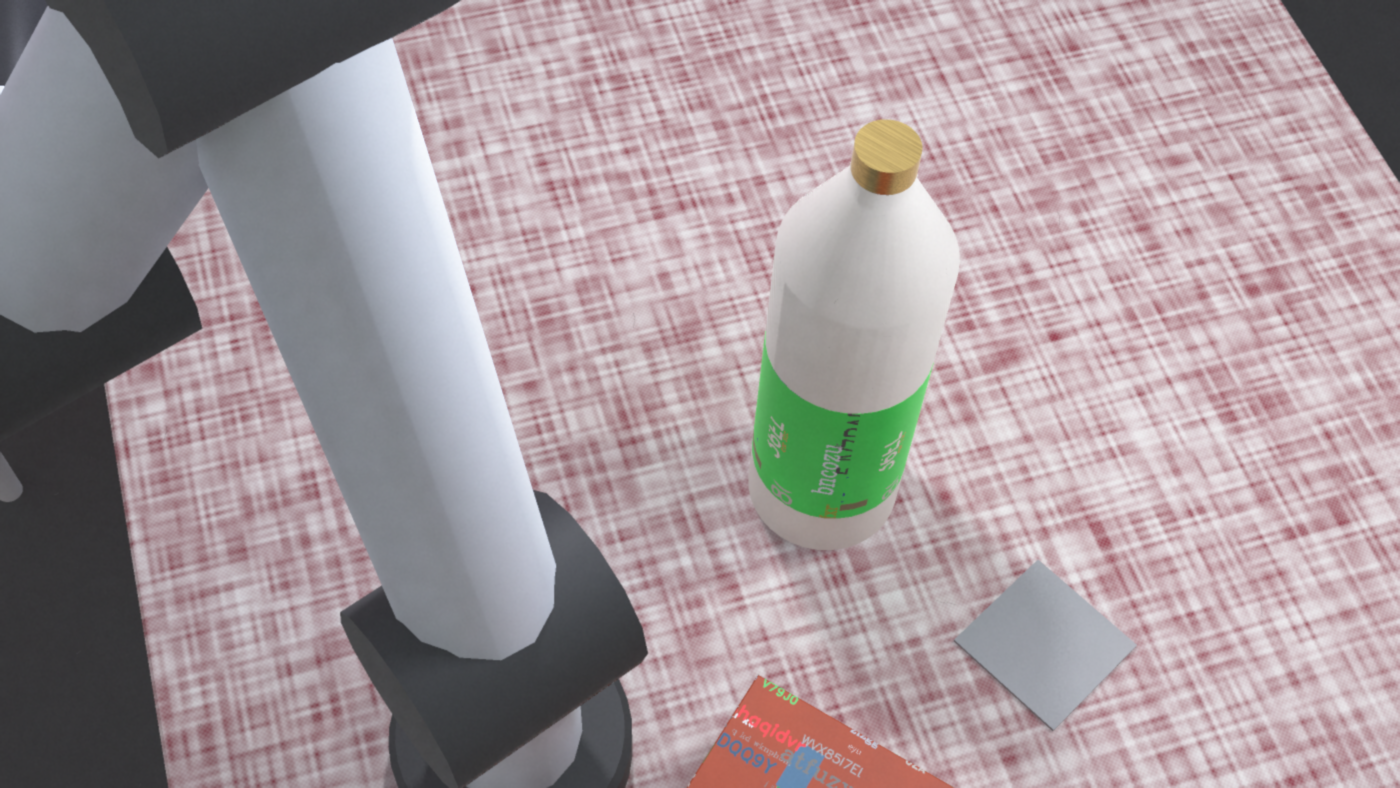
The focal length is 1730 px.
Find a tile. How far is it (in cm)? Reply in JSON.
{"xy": [1045, 644], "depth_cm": 97.0}
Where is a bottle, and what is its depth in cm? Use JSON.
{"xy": [850, 343], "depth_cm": 81.3}
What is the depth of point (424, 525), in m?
0.680
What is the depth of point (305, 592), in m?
0.975
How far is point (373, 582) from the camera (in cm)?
97.9
